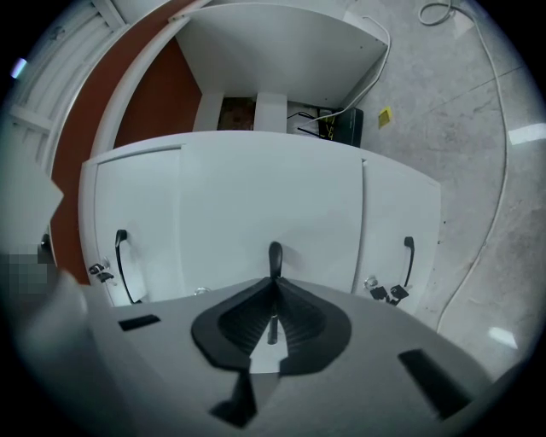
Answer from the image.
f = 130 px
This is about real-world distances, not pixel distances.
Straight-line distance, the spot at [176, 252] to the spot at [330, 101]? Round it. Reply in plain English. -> roughly 81 centimeters
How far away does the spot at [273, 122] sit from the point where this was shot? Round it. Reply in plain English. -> About 51 centimeters.
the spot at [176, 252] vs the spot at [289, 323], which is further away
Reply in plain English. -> the spot at [176, 252]
